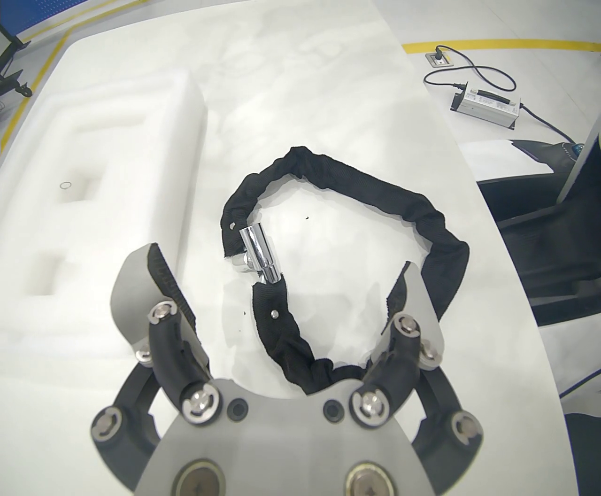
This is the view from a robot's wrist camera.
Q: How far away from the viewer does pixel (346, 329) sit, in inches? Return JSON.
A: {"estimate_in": 6.9}
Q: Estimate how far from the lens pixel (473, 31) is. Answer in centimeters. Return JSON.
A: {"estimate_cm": 118.4}
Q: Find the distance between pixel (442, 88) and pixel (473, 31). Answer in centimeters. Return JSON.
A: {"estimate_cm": 65.1}
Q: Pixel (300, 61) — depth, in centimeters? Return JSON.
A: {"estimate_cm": 30.5}
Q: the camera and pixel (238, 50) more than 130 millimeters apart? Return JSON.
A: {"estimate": true}
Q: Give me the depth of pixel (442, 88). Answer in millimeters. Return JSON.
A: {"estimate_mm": 1037}
